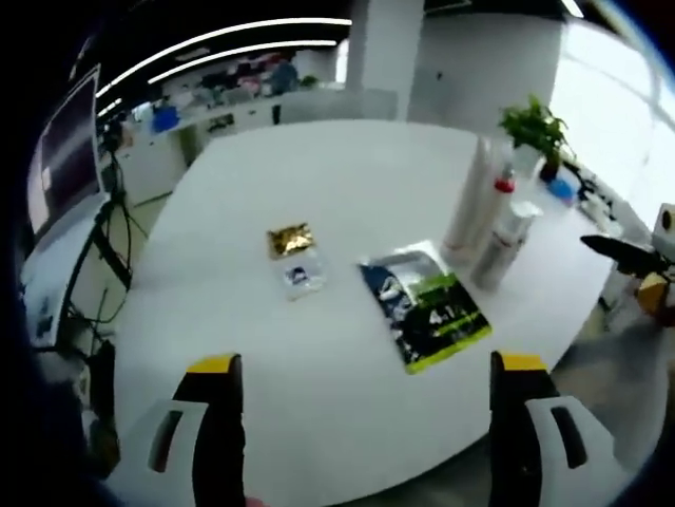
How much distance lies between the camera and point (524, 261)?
31.9 centimetres

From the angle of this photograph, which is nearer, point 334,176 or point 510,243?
point 510,243

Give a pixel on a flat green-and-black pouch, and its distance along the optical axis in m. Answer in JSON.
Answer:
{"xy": [425, 307], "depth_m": 0.241}

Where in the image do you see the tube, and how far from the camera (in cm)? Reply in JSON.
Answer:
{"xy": [469, 211], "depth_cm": 23.6}

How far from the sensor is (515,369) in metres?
0.070

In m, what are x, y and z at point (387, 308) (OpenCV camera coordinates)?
(0.031, 0.053, 0.239)

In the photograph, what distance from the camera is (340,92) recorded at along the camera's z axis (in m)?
0.965

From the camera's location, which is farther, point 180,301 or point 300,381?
point 180,301

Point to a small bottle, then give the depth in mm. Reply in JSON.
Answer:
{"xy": [501, 244], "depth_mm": 217}

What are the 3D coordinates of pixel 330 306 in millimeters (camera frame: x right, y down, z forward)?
(-31, 51, 239)

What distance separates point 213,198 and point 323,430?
452 mm

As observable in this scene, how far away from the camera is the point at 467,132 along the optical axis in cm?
112.2

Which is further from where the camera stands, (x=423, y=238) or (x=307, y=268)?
(x=423, y=238)

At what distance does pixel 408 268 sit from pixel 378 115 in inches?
73.43

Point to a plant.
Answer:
(537, 127)

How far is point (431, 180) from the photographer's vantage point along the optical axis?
489 mm

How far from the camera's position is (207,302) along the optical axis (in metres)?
0.222

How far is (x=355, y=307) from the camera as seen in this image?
24.0 cm

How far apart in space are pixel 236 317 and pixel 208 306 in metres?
0.045

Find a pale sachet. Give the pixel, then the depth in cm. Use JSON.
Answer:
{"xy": [302, 279], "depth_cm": 26.1}

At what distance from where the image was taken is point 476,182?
208 millimetres

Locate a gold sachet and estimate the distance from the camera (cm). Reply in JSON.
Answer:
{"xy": [288, 239], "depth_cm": 30.8}

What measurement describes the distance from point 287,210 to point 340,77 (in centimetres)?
503.9
